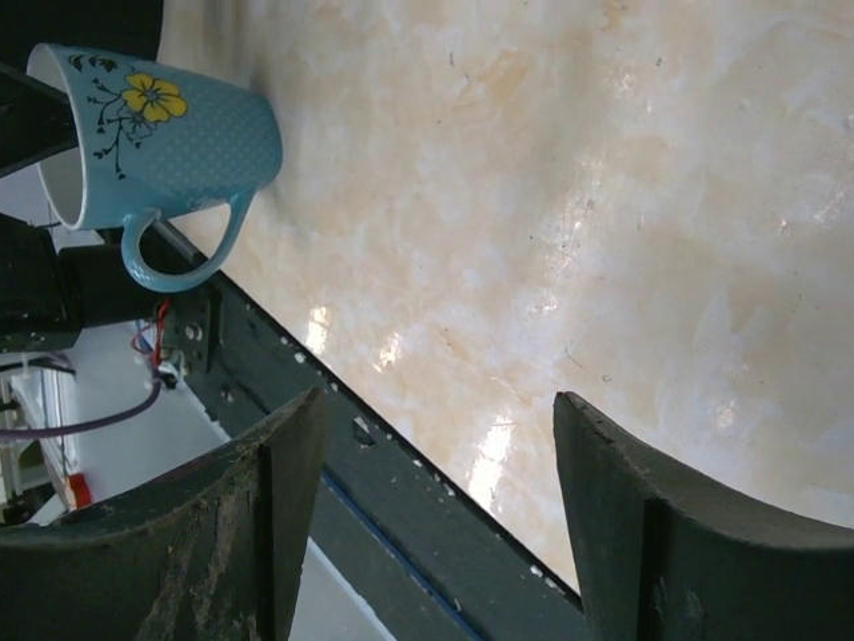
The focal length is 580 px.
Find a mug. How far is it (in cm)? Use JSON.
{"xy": [176, 154], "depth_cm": 27.2}
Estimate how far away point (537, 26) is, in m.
0.20
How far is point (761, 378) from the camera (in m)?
0.17
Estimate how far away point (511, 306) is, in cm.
23.4
